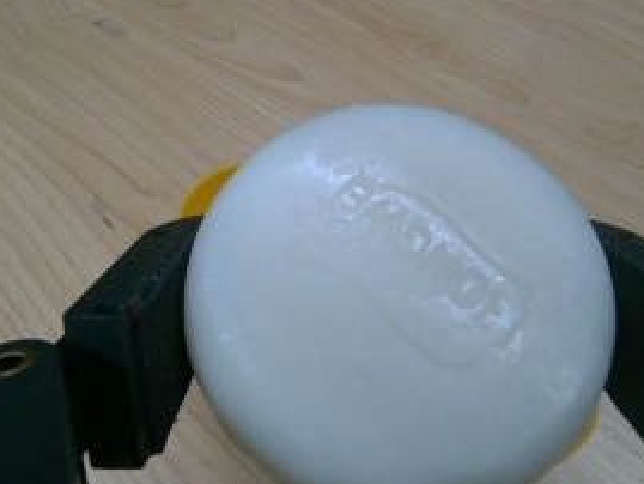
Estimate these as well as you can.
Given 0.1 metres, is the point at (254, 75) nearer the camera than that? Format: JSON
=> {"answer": false}
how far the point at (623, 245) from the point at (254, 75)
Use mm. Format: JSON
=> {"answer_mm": 218}
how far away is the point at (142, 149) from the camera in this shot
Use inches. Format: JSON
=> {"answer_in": 9.7}
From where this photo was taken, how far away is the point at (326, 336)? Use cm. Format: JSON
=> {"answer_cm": 7.0}
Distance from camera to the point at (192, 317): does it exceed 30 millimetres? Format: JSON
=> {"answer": true}
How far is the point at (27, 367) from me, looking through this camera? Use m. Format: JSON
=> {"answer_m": 0.065}
